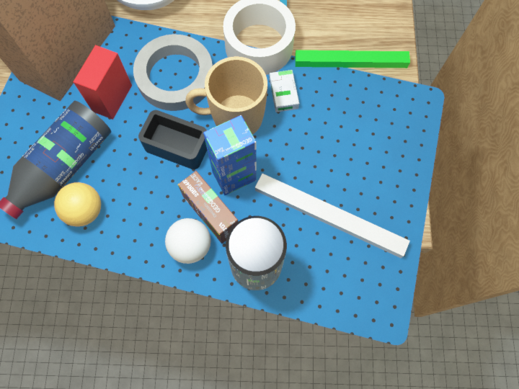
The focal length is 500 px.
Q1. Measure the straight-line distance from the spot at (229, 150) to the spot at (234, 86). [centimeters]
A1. 17.4

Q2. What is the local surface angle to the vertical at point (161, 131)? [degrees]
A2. 90

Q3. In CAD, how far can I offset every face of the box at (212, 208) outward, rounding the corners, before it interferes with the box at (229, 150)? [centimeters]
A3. 1.5

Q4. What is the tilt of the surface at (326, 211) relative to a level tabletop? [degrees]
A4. 0

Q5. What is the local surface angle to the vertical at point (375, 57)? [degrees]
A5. 90

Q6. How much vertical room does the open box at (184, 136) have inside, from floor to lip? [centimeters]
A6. 3.2

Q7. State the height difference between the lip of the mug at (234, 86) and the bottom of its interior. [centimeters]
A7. 8.4

